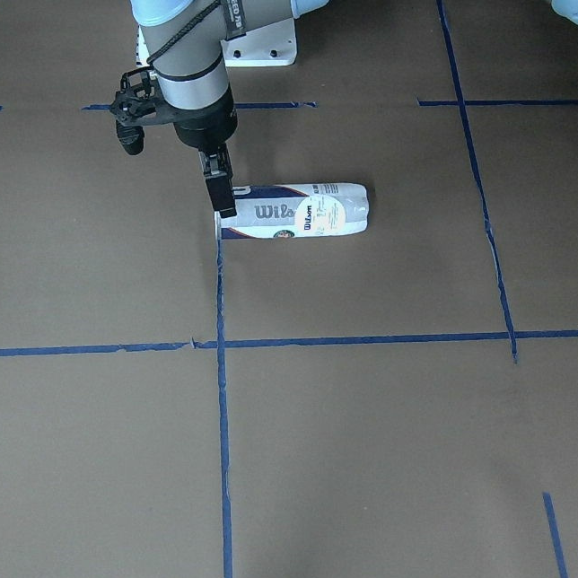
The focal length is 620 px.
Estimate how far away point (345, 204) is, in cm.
85.4
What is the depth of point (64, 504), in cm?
74.6
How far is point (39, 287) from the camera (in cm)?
85.2
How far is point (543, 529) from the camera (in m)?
0.75
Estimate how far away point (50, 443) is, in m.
0.78
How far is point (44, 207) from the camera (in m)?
0.91
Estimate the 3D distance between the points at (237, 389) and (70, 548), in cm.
27.1
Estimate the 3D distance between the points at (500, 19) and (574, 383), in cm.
65.8
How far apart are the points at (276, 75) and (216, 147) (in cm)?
35.5
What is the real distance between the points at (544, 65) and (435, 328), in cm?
53.8
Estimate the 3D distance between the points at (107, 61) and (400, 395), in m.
0.70
